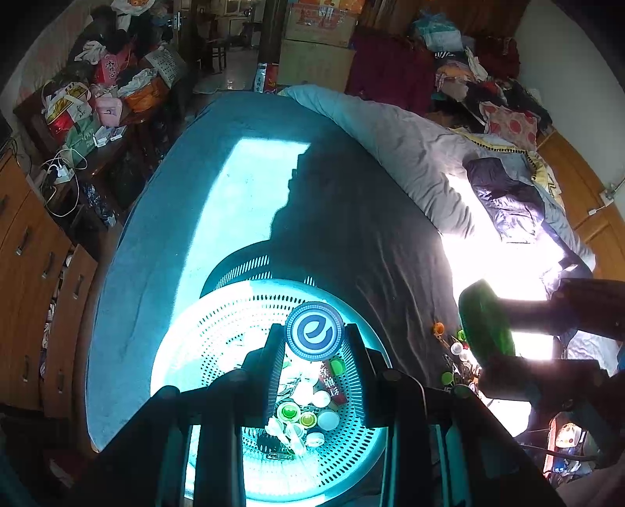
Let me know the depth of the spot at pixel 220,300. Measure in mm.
335 mm or so.
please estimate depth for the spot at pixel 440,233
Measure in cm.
Roughly 65.2 cm from the viewpoint.
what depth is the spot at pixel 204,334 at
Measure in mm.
About 341 mm from the camera.
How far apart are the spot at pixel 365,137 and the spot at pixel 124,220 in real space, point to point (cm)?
My estimate is 124.1 cm.
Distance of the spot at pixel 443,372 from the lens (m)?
Somewhere near 0.447 m.
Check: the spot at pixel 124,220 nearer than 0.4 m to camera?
nope
